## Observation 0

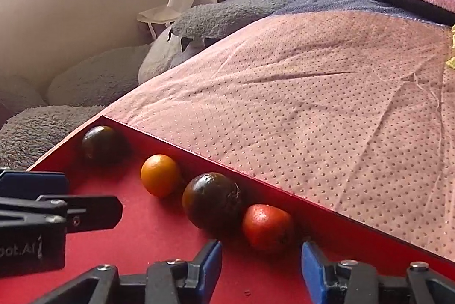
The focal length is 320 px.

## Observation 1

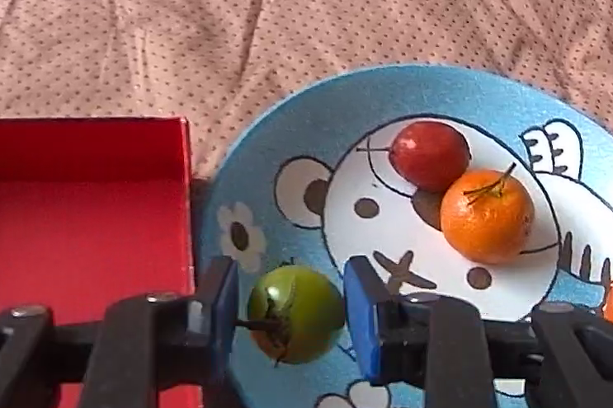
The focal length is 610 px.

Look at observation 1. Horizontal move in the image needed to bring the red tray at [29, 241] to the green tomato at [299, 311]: right.
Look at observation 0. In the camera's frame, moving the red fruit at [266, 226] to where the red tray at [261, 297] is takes 0.3cm left, 4.2cm down and 0.5cm back.
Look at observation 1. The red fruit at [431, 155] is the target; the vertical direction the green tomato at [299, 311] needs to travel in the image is up.
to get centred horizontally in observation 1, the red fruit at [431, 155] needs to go left.
